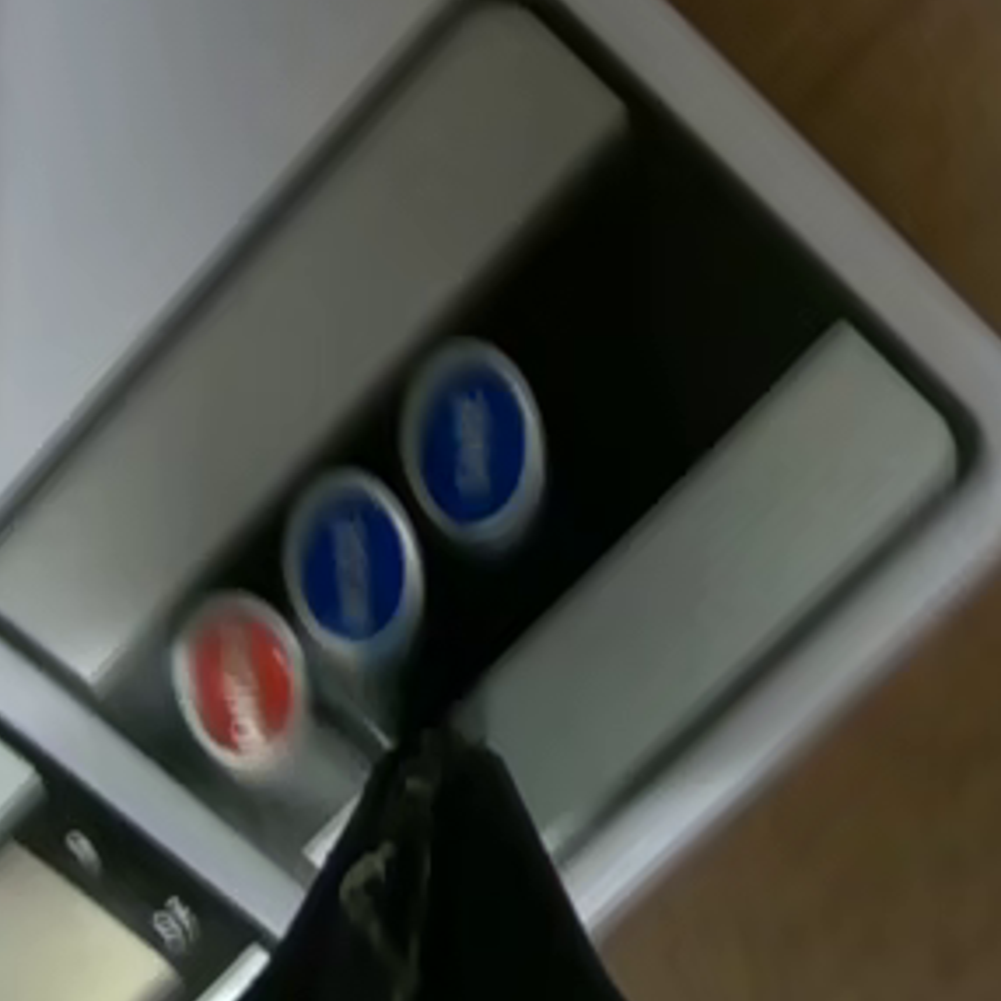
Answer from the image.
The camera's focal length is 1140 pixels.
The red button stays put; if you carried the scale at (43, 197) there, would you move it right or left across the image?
right
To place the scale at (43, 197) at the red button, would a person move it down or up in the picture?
down
